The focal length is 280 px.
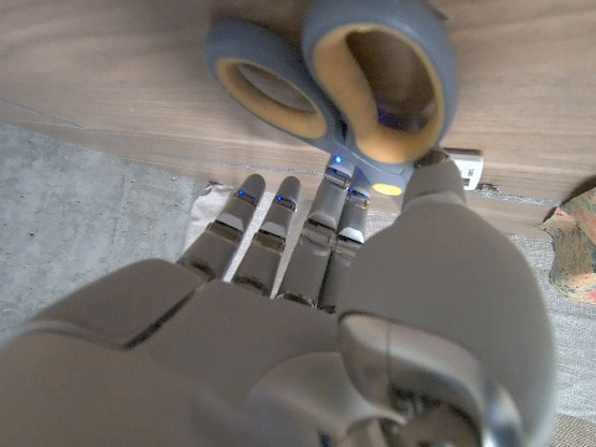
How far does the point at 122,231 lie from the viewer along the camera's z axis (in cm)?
63.4

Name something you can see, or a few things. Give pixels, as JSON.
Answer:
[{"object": "scissors", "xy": [342, 86]}]

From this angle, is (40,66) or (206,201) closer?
(40,66)

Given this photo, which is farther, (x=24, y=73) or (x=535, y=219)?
(x=535, y=219)

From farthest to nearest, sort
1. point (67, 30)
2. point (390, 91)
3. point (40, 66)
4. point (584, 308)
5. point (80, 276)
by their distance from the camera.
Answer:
point (80, 276) → point (584, 308) → point (40, 66) → point (67, 30) → point (390, 91)

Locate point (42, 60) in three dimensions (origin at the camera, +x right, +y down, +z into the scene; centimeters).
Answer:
(-13.1, -7.9, 16.7)

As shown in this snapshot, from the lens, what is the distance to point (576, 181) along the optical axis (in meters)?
0.137

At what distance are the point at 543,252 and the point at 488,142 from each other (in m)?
0.400

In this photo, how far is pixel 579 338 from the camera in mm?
347

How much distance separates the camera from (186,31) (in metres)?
0.101

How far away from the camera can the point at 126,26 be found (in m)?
0.109

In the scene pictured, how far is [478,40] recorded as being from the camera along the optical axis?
66 mm

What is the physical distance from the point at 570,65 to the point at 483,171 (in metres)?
0.106

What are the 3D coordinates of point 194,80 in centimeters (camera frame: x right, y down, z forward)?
(-4.7, -6.2, 13.9)

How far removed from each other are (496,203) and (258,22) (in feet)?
0.810

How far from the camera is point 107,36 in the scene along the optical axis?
0.121 m

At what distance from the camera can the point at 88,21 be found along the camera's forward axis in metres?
0.113

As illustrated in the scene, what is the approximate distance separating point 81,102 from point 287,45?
0.225 meters
